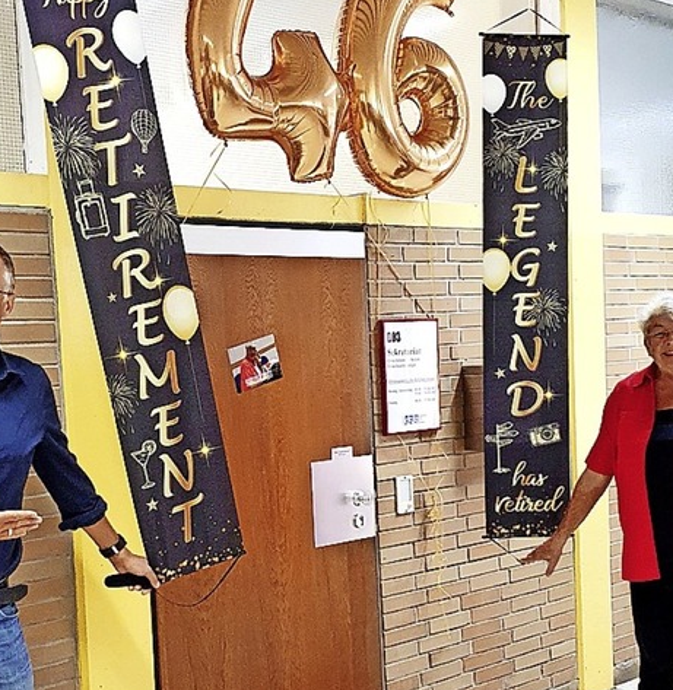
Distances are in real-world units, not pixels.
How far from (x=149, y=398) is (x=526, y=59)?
2.07 metres

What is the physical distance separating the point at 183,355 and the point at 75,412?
1.85ft

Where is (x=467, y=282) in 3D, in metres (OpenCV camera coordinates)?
(0.55, -0.26, 4.88)

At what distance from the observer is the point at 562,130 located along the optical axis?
427 centimetres

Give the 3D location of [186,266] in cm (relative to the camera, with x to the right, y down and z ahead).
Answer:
(-42, -22, 322)

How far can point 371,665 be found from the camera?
4.47 meters

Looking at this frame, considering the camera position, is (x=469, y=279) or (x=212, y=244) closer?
(x=212, y=244)

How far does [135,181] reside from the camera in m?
3.11

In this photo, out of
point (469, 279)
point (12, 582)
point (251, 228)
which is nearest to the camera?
point (12, 582)

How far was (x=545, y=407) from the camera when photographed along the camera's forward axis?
14.1 ft

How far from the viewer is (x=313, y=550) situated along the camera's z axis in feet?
14.1

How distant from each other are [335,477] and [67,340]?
1.24 metres

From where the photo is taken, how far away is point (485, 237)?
4322 mm

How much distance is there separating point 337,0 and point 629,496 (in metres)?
2.22

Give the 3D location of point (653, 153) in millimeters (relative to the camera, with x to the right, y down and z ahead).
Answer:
(1572, -947, 5766)

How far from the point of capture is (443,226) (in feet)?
15.7

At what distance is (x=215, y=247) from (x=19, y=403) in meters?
1.12

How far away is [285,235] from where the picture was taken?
165 inches

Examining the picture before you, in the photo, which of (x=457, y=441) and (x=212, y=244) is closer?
(x=212, y=244)

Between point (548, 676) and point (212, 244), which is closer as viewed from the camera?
point (212, 244)

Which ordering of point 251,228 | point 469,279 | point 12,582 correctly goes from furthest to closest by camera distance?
point 469,279
point 251,228
point 12,582

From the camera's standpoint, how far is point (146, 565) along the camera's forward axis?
11.1ft

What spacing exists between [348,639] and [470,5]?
2.75 m
